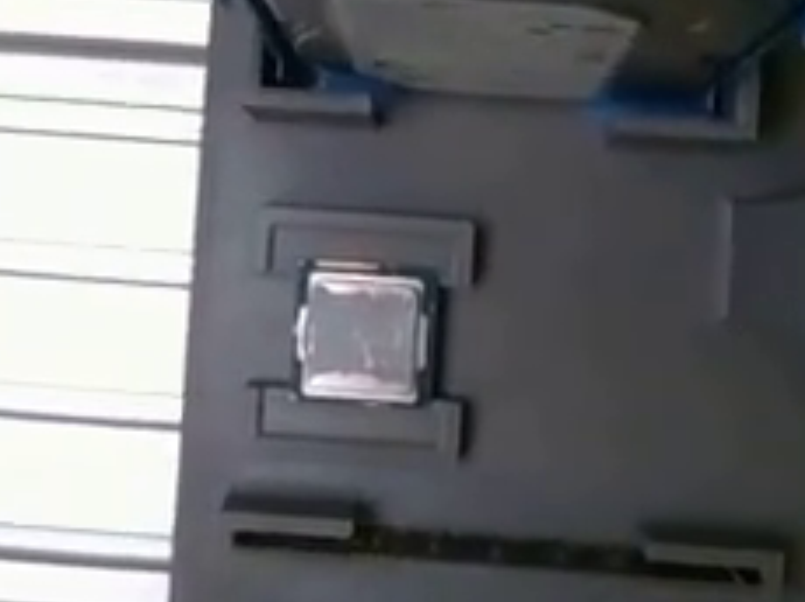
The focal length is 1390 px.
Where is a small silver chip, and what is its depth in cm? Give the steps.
Location: (362, 316)
Edge pixels: (295, 336), (432, 336)
Size in the image = 432 − 295 = 137 px
Physical size ≈ 3.5 cm
Depth = focal length × physical size ÷ size in the image = 1390 × 3.5 ÷ 137 = 35.5 cm
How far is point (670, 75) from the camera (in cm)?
31.1
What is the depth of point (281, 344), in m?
0.366
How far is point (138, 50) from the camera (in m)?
0.378
